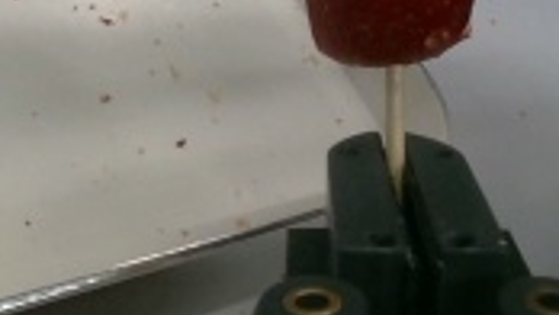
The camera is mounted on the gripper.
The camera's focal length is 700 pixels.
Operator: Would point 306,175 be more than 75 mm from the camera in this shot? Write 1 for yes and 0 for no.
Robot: 1
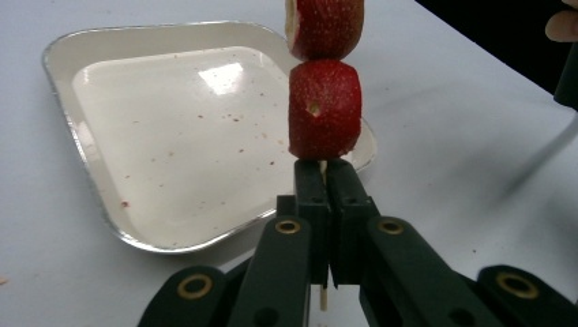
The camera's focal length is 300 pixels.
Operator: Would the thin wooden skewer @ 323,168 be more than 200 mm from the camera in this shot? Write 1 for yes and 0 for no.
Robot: 0
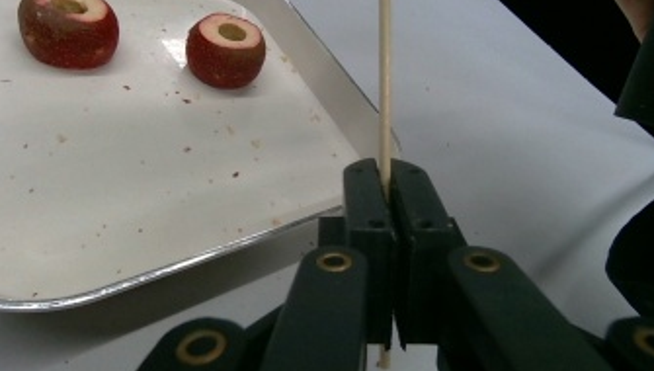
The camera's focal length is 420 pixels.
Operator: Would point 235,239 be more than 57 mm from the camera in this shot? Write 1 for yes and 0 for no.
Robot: 1
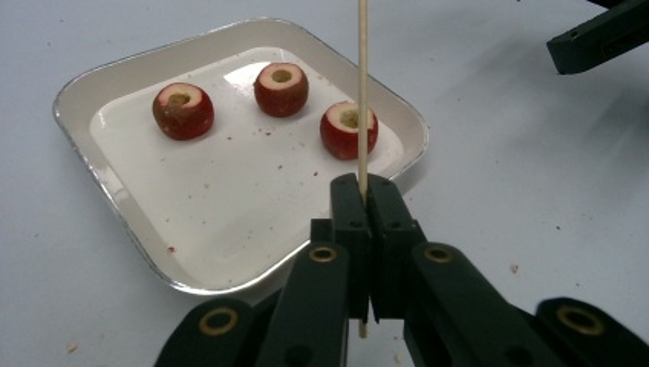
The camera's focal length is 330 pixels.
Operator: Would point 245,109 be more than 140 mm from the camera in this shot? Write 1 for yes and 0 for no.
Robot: 1
